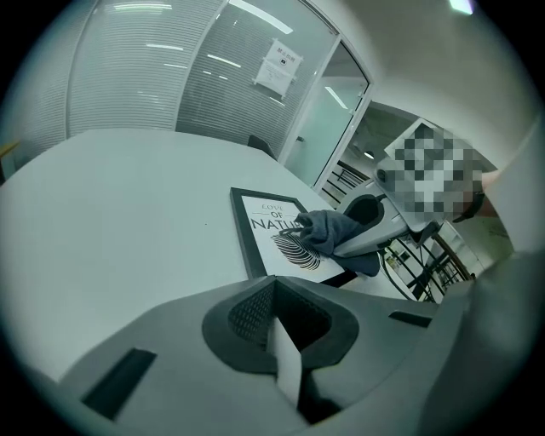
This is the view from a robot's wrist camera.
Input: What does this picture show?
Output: A fisheye view over a white table in a room with glass partitions, where a gripper holds a dark cloth against a framed print.
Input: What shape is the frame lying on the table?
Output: Rectangular
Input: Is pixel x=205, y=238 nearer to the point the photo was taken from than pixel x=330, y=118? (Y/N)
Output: Y
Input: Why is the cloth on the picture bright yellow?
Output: The cloth isn't yellow; it is a dark bluish grey.
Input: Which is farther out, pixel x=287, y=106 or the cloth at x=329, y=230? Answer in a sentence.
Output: Given pixel x=287, y=106 and the cloth at x=329, y=230, the farther one from the lens is pixel x=287, y=106.
